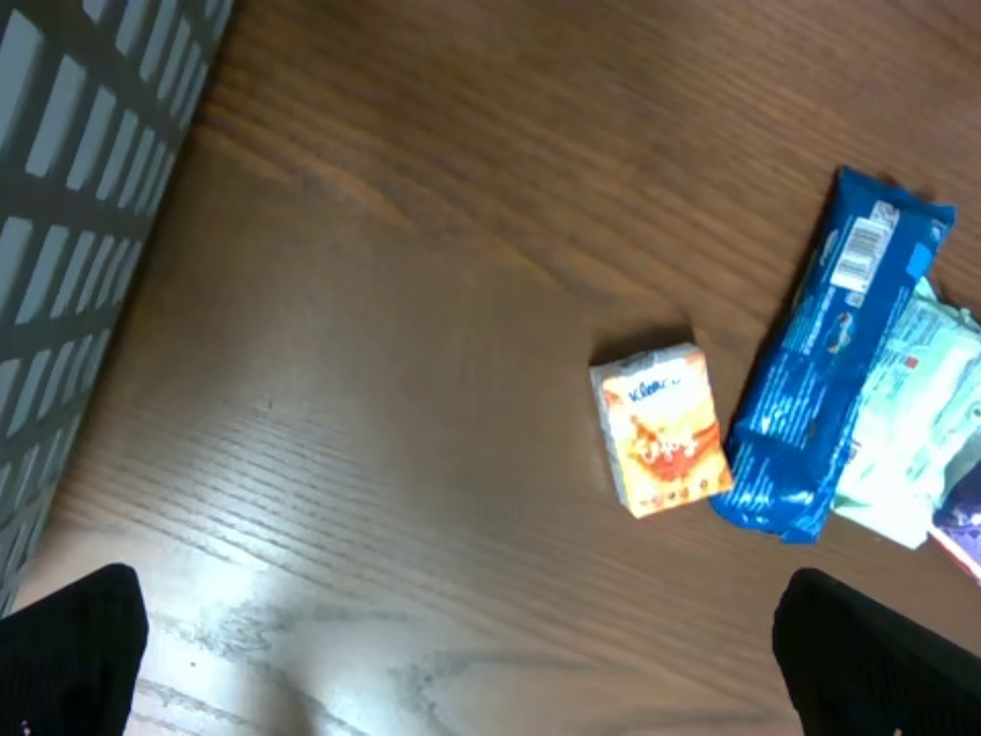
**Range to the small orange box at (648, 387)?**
12.3 inches

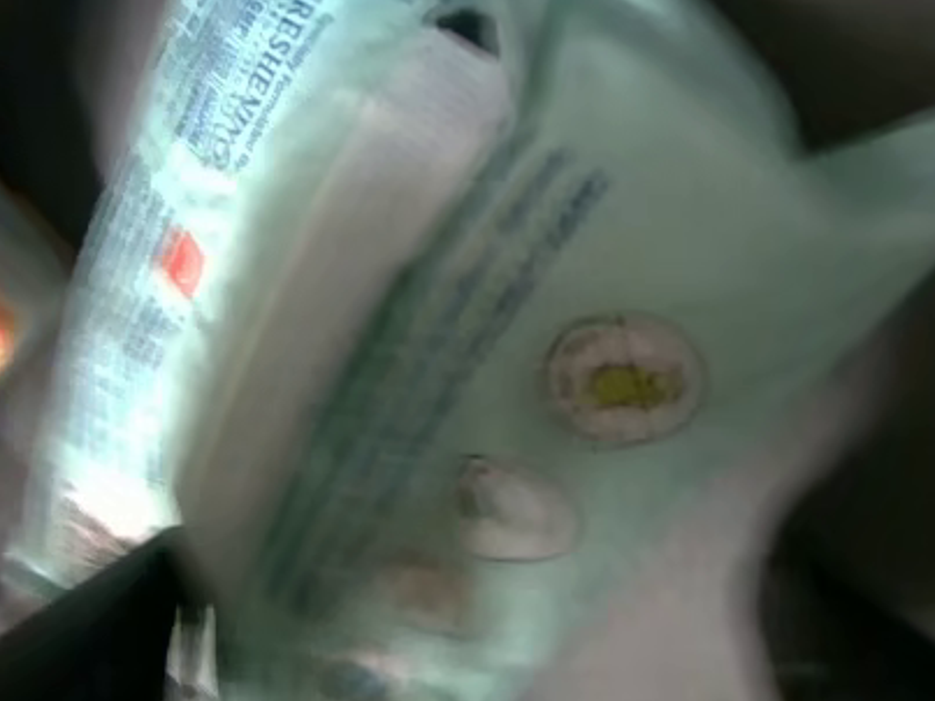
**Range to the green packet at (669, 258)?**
3.1 inches

